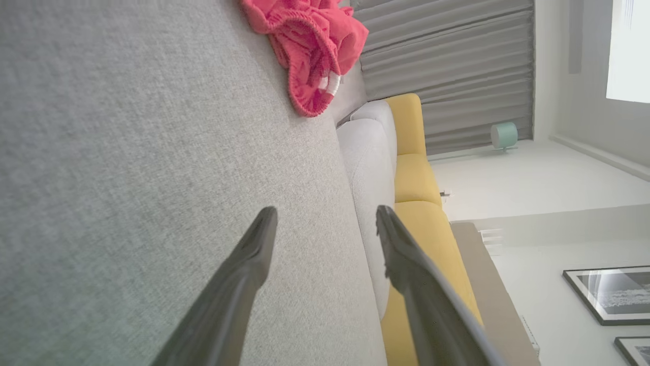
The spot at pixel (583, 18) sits 232.3 cm from the camera.
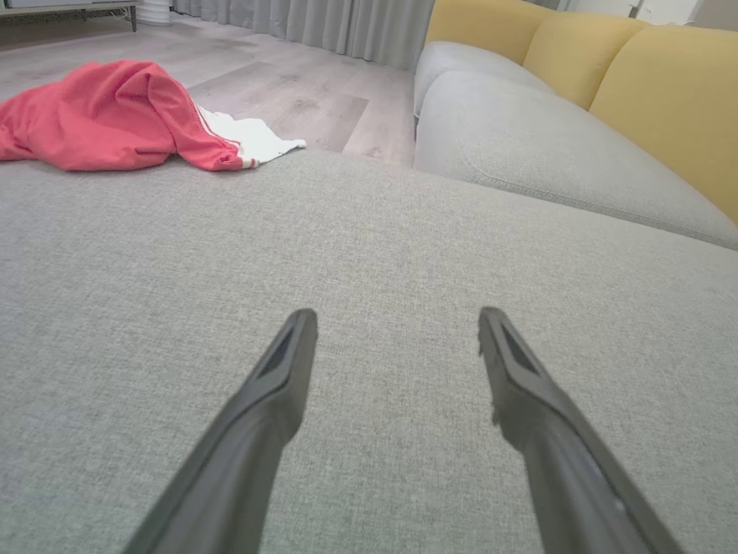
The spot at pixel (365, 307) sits 23.8 cm from the camera.
